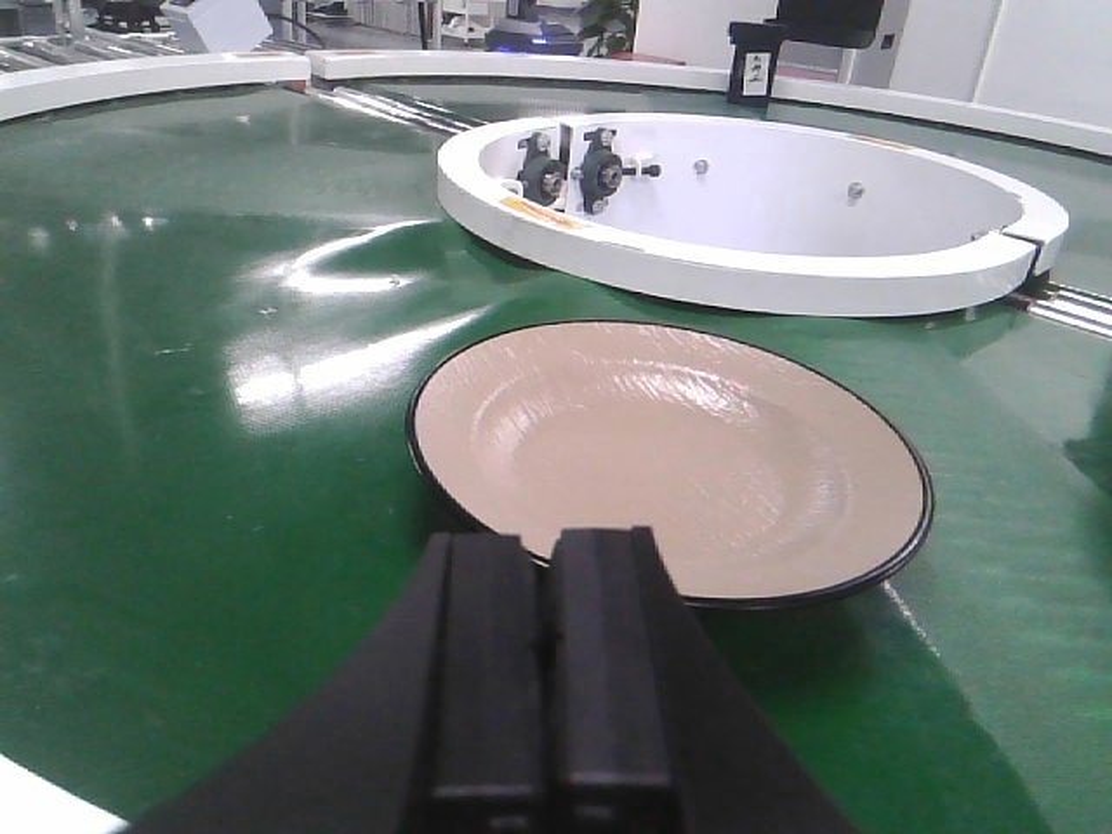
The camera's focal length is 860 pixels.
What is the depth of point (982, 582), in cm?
35.8
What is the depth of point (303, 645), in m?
0.30
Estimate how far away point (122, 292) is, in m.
0.55
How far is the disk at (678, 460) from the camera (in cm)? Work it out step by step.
Actual size ≈ 22.4 cm
Endpoints: (423, 387), (927, 532)
Size in the image = √((927 − 423)² + (532 − 387)²) = 524 px
Distance = focal length × actual size / size in the image = 860 × 22.4 / 524 = 36.8 cm
